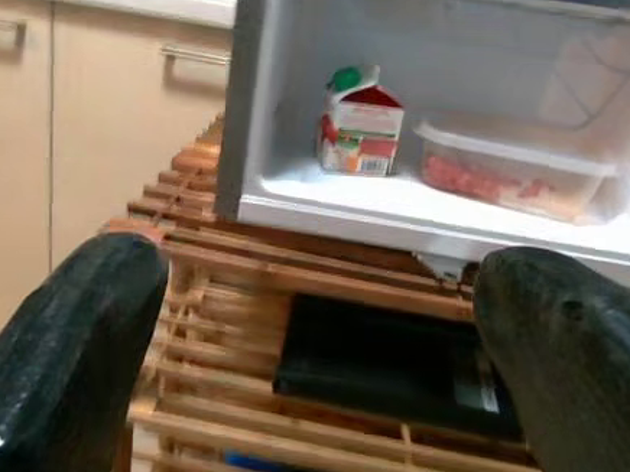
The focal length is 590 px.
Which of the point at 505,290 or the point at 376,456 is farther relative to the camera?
the point at 376,456

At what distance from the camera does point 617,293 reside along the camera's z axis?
3.01 inches

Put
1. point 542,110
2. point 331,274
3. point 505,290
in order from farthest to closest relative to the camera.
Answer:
point 542,110
point 331,274
point 505,290

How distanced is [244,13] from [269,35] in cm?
2.6

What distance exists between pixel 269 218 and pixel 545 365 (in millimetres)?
450

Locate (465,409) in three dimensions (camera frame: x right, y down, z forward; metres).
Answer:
(0.149, 0.171, 0.599)

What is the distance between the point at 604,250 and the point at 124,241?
52.2 centimetres

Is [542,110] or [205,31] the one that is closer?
[542,110]

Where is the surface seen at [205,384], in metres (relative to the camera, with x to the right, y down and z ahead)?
(-0.116, 0.158, 0.623)

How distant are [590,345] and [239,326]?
2.233 ft

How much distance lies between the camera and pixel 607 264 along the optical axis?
1.739 ft

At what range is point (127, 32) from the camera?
2.923 feet

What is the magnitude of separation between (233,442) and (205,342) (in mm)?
180

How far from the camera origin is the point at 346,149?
0.582 meters

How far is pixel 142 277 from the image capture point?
0.087 metres

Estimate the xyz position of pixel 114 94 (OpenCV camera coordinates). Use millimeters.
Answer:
(-324, -230, 928)

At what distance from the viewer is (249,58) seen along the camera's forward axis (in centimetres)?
47.8

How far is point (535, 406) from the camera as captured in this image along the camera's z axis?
0.293 ft

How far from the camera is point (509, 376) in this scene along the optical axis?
0.097m

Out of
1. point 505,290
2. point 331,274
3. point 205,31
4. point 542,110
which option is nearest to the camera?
point 505,290

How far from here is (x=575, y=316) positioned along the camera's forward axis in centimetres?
7.6

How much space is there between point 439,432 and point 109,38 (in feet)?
2.421

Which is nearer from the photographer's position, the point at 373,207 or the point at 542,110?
the point at 373,207
